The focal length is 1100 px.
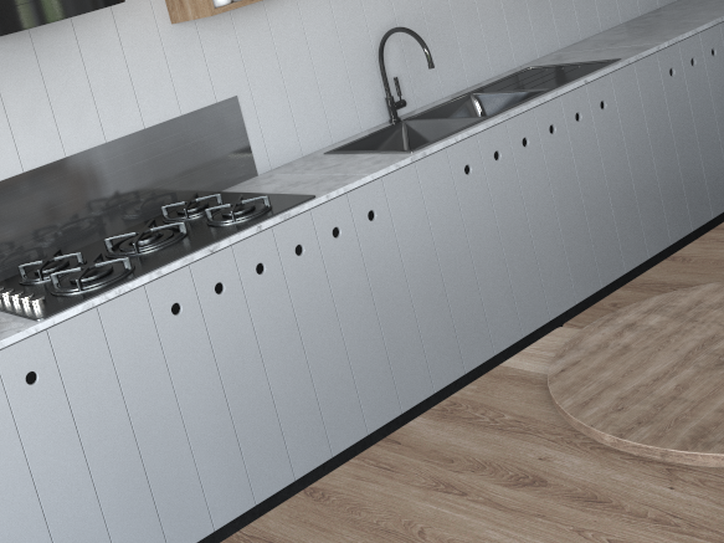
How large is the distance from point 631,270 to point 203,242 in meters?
1.95

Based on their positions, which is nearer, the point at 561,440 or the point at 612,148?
the point at 561,440

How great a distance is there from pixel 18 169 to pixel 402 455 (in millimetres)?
2027

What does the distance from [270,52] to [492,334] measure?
1255mm

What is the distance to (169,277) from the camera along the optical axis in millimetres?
3018

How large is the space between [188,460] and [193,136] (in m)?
1.15

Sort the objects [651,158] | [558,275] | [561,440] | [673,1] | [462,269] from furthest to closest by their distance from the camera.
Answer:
[673,1]
[651,158]
[558,275]
[462,269]
[561,440]

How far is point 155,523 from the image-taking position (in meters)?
3.06

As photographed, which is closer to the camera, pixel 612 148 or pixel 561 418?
pixel 561 418

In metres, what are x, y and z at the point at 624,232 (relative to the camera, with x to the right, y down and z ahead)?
(0.99, -0.16, 4.36)

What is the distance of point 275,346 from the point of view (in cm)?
328

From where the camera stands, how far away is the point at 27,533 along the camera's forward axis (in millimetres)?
2800

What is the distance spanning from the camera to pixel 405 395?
365cm

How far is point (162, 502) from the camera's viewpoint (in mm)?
3063

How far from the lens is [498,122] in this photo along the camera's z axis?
3.86 meters

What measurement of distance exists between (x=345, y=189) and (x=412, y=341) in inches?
22.4

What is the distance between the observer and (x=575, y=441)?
1619 millimetres

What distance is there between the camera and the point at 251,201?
3441 mm

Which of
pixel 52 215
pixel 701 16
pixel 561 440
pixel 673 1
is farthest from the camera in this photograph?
pixel 673 1

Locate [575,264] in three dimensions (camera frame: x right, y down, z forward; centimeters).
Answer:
(77, -4, 418)

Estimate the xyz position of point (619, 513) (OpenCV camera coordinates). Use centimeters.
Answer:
(31, 29, 143)

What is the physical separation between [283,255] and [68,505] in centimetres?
94

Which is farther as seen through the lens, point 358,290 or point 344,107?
point 344,107
